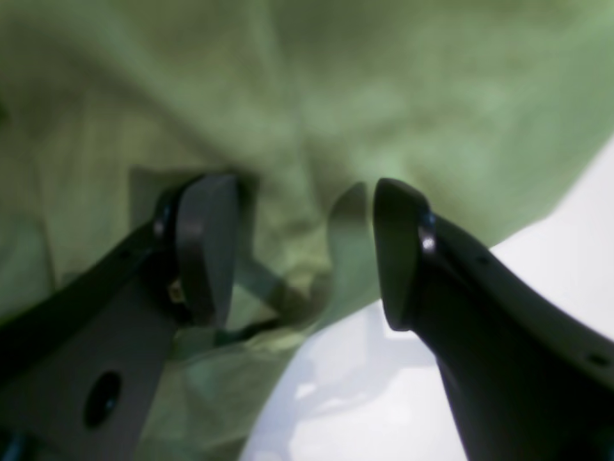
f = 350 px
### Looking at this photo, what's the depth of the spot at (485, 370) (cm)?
approx. 6.8 cm

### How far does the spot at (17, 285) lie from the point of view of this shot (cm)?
approx. 11.5 cm

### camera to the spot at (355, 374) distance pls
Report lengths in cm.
approx. 15.2 cm

